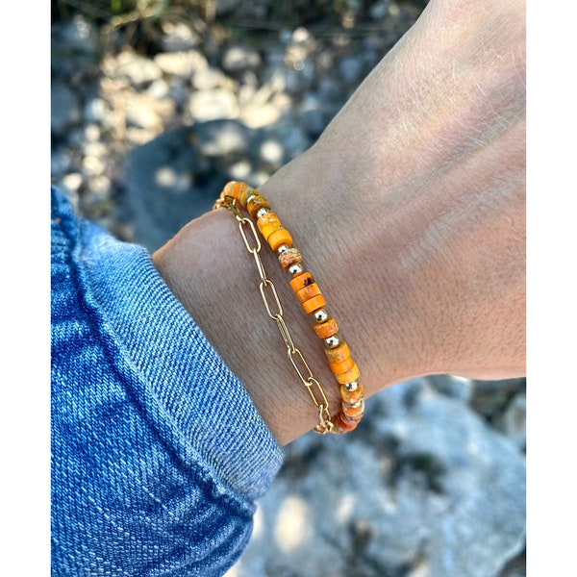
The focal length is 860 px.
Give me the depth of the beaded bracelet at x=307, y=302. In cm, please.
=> roughly 21.4cm
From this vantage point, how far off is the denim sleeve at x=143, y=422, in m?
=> roughly 0.190m
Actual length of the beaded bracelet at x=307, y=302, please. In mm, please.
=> roughly 67mm
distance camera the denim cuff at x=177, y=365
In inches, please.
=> roughly 7.8in
